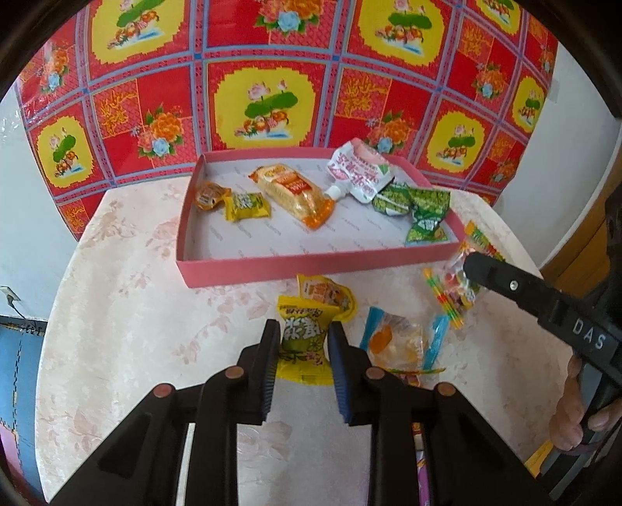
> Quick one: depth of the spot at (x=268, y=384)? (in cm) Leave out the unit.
8.0
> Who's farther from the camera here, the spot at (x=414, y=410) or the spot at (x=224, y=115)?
spot at (x=224, y=115)
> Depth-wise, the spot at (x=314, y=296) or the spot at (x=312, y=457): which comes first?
spot at (x=312, y=457)
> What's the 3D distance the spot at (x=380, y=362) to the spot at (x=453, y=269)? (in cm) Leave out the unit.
7.9
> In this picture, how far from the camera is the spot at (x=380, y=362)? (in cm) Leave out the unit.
13.6
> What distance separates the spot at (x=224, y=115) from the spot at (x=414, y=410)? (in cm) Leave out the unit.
29.7
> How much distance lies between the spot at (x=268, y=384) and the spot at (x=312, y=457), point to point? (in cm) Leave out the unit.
7.8
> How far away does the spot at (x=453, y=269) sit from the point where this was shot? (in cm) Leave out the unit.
13.7
